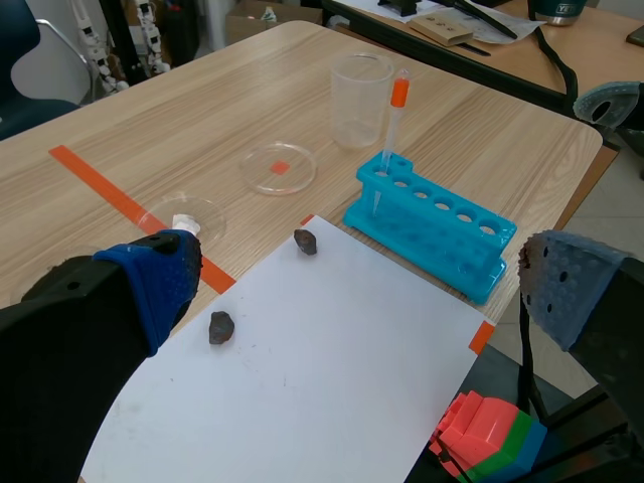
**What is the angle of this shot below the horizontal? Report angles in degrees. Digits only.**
48

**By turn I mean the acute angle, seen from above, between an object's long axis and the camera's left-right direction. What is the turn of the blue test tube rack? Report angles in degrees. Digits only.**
38

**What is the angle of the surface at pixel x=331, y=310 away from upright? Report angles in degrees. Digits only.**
89

